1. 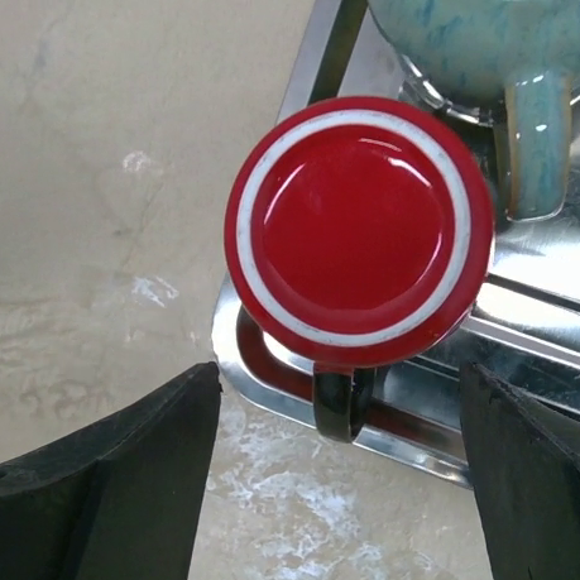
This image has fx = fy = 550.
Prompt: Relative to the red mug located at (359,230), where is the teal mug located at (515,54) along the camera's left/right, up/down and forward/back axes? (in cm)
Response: right by 4.6; up by 5.3; forward by 0.3

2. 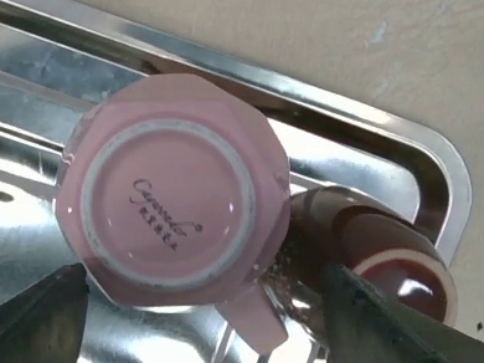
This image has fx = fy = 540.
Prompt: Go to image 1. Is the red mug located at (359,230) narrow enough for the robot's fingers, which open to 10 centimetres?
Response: yes

